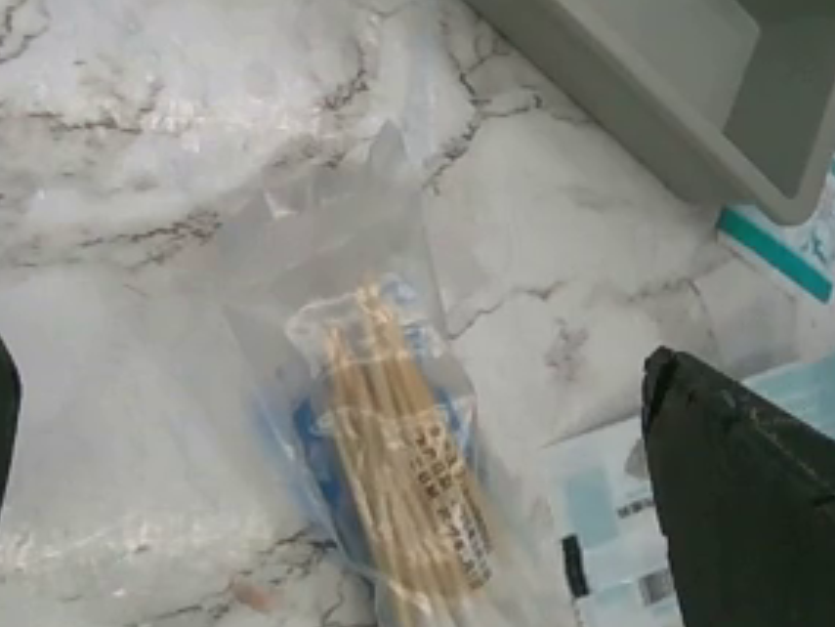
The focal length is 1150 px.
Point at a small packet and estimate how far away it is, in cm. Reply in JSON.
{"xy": [335, 303], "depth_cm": 25.8}
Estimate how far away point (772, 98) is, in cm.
33.2
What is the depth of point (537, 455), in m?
0.30
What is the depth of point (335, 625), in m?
0.26
